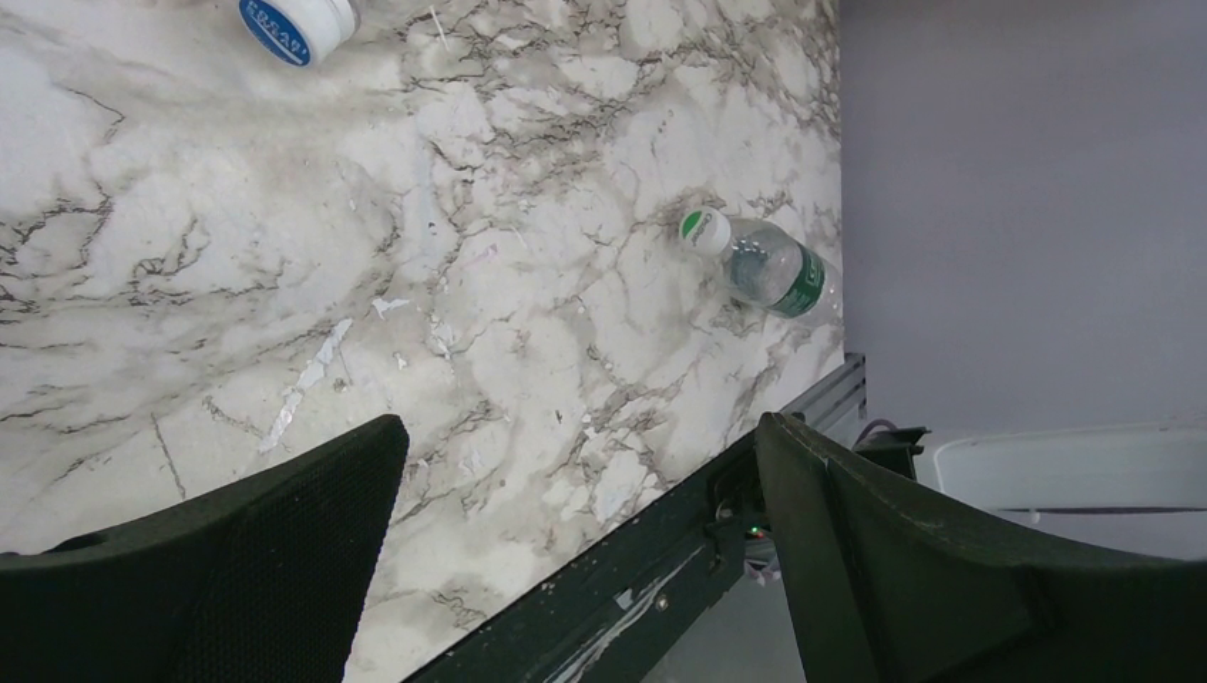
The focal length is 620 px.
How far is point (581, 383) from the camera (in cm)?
37.9
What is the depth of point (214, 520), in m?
0.081
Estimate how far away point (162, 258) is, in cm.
20.5
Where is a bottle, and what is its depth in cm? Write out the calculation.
Position in the image: (782, 278)
Edge pixels: (747, 301), (778, 228)
Span in pixels = sqrt((778 - 747)^2 + (301 - 228)^2) = 79 px
Real span: about 6.1 cm
Depth = focal length * real span / span in pixels = 620 * 6.1 / 79 = 47.9 cm
